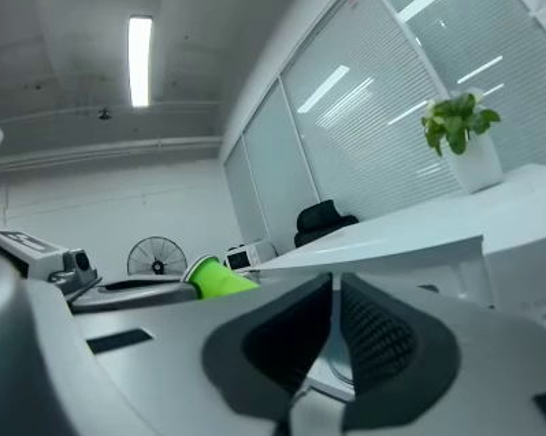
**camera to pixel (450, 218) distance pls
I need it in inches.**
The z-distance from the camera to pixel (450, 218) is 5.7 in.

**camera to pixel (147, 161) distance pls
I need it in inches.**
The z-distance from the camera to pixel (147, 161) is 129.6 in.

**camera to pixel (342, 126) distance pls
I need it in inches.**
The z-distance from the camera to pixel (342, 126) is 44.9 in.

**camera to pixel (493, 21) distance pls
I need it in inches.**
The z-distance from the camera to pixel (493, 21) is 10.0 in.

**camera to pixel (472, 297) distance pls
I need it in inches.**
The z-distance from the camera to pixel (472, 297) is 3.9 in.

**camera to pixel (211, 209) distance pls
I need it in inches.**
The z-distance from the camera to pixel (211, 209) is 133.4 in.

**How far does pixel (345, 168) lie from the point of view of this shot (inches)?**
The range from the camera to pixel (345, 168) is 47.6 in.

